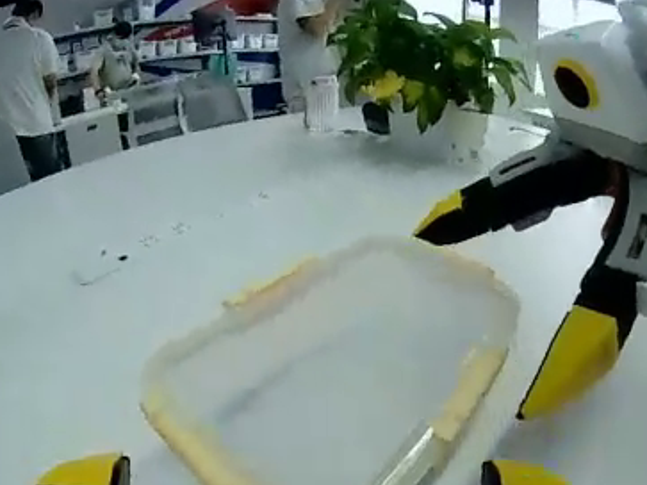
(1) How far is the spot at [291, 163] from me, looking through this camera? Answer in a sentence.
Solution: The spot at [291, 163] lies at roughly 65.7 centimeters from the camera.
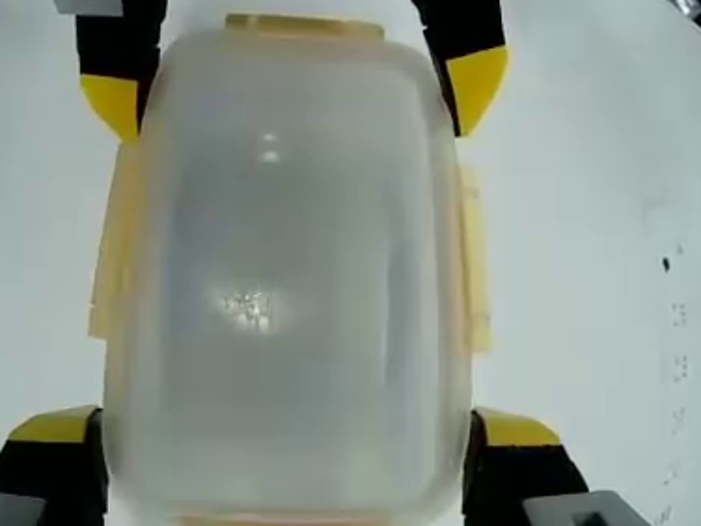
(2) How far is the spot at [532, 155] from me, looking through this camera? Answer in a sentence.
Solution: The spot at [532, 155] lies at roughly 23.1 centimeters from the camera.
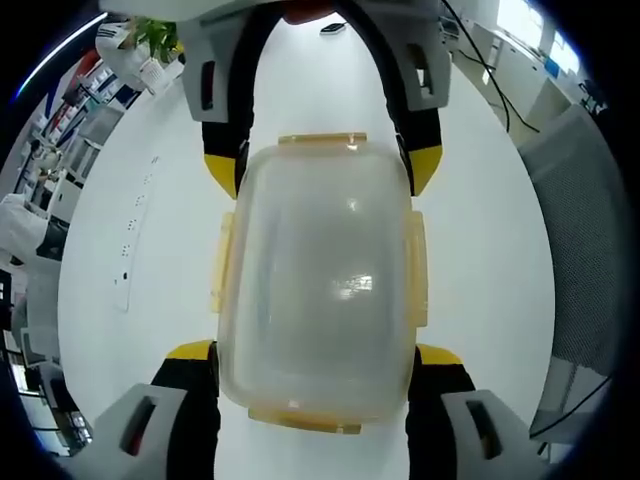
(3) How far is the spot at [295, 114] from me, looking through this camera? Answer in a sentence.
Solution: The spot at [295, 114] lies at roughly 24.2 centimeters from the camera.
